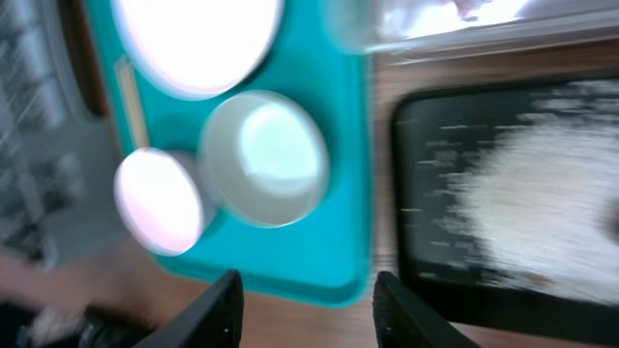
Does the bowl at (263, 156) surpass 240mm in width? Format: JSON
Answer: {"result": false}
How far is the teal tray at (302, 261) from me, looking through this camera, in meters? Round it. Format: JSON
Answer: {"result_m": 0.35}
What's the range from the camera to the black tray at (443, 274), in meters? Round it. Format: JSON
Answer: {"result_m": 0.29}
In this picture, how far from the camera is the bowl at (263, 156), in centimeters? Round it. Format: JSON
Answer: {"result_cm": 32}
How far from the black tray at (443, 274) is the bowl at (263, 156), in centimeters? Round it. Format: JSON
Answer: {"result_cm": 20}
